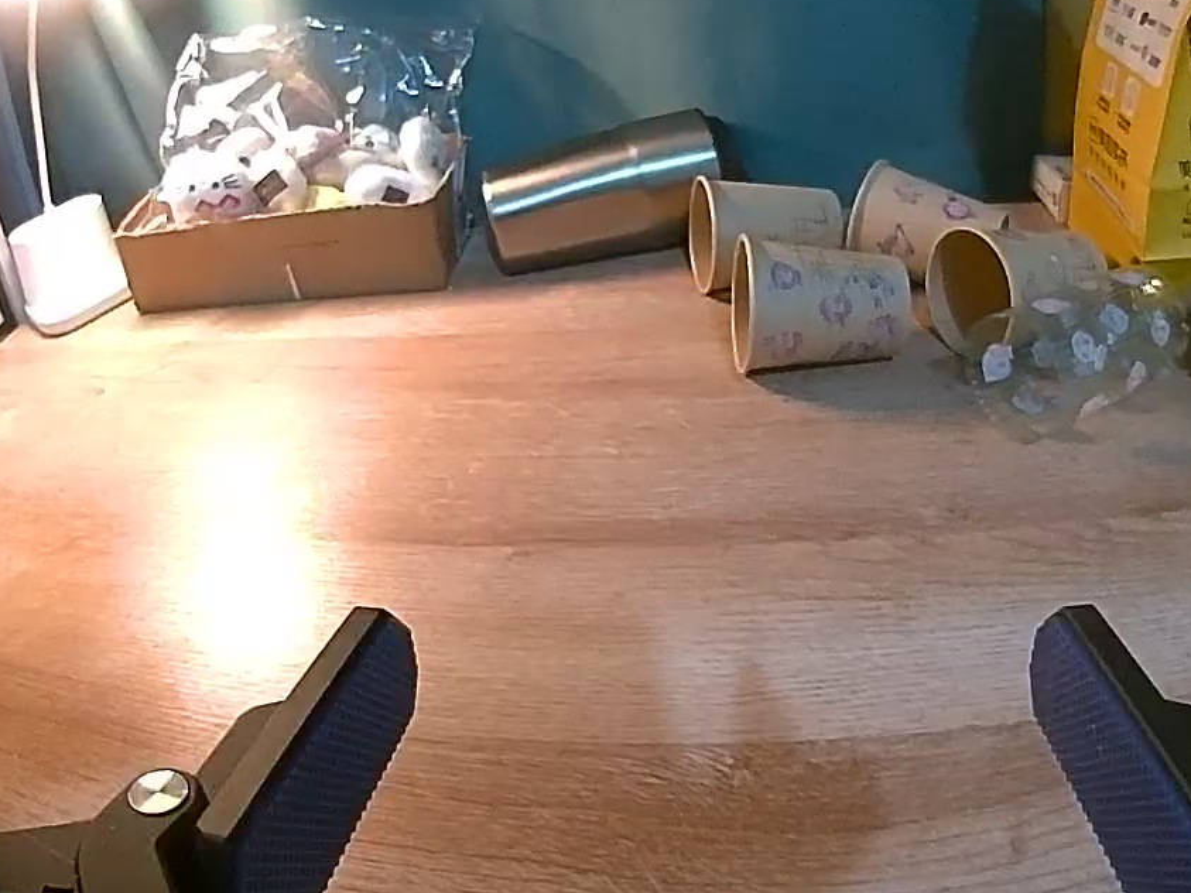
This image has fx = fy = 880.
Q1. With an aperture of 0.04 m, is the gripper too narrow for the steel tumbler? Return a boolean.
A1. True

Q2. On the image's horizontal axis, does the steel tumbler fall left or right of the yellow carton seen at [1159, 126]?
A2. Left.

